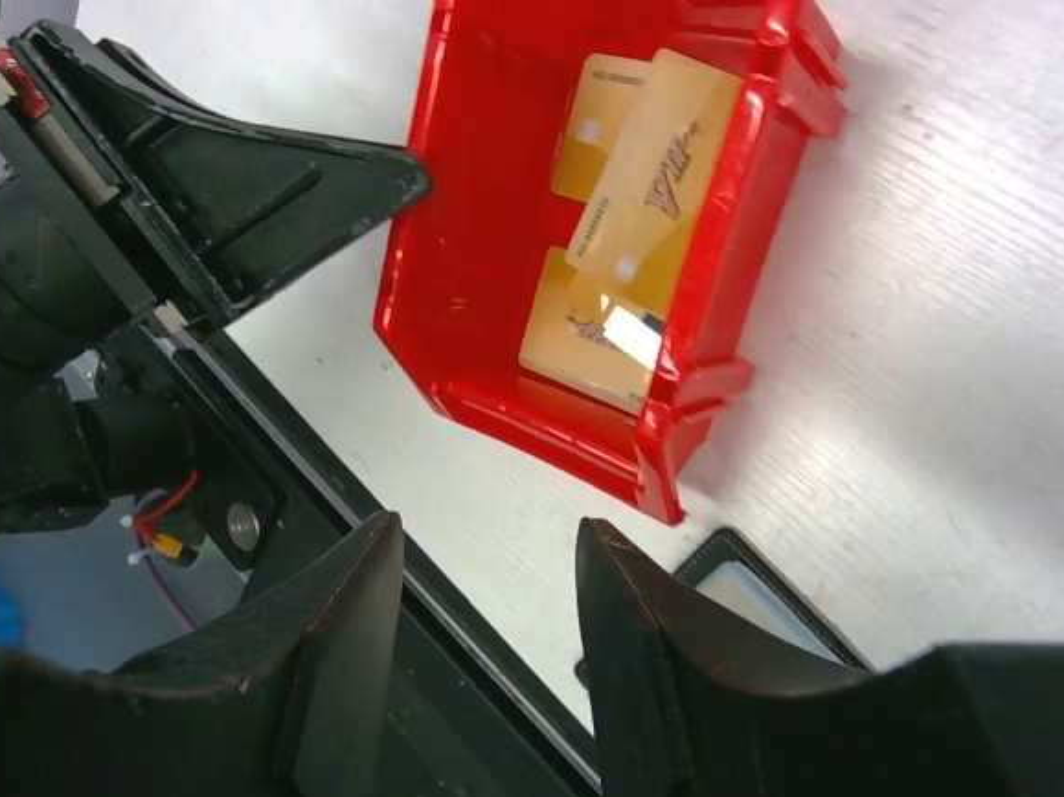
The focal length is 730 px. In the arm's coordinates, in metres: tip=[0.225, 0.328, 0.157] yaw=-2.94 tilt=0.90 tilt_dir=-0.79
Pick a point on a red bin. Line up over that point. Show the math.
Red bin: at (502, 63)
Where the gripper would land: (655, 463)
Gap right in the picture ~ -0.070 m
Gap up in the picture ~ 0.134 m
Picture right, in the arm's axes = (cos(yaw), sin(yaw)) = (cos(-2.94), sin(-2.94)) = (-0.980, -0.200)
Picture up, in the arm's axes = (-sin(yaw), cos(yaw)) = (0.200, -0.980)
Move = gap right * picture right + gap up * picture up = -0.070 * (-0.980, -0.200) + 0.134 * (0.200, -0.980) = (0.095, -0.117) m
Target = tip + move = (0.225, 0.328) + (0.095, -0.117) = (0.320, 0.211) m
Length of the move = sqrt(0.095**2 + (-0.117)**2) = 0.151 m
Lined up already (within 0.02 m)? 0.151 >= 0.02, so no
